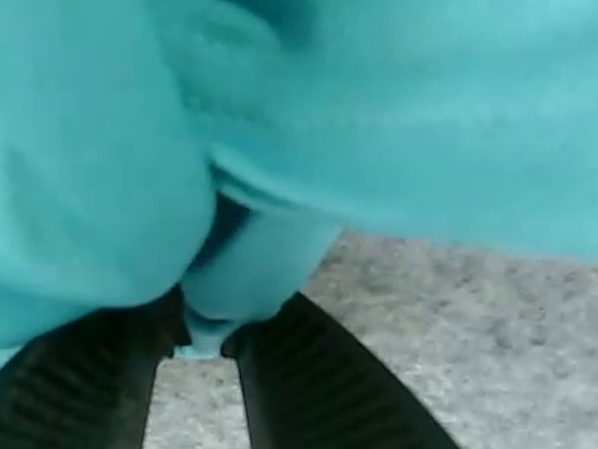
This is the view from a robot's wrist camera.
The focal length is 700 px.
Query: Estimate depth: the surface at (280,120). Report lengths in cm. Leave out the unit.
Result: 9.3
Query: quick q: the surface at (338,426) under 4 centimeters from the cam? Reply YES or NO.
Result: NO
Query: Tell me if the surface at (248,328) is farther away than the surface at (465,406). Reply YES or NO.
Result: NO
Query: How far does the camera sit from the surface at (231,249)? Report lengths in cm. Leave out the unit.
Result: 11.2
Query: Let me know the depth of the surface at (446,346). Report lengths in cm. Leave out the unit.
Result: 13.2
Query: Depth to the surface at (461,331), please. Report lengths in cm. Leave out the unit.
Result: 12.8
